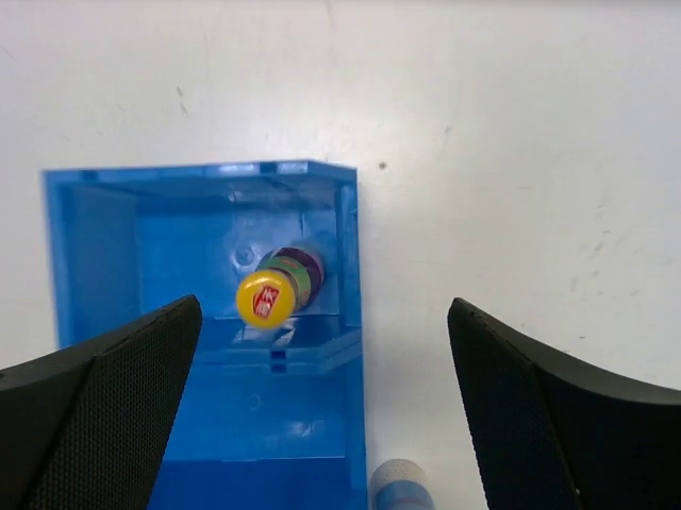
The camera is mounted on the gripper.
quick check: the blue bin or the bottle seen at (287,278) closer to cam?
The bottle.

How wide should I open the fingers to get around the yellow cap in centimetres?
3 centimetres.

